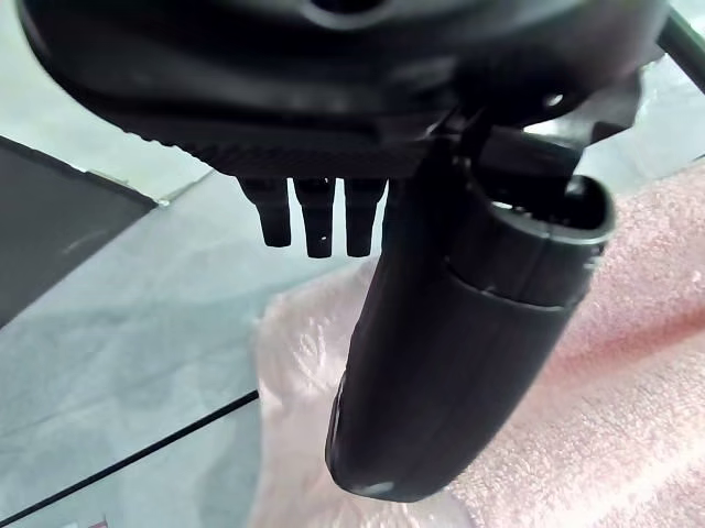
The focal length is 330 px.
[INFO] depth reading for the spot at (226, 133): 5 centimeters
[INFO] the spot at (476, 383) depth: 7 centimeters
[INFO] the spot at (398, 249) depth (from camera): 7 centimeters
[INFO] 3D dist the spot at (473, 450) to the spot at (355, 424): 3 centimeters
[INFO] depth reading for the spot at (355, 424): 8 centimeters
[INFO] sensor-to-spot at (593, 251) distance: 5 centimeters
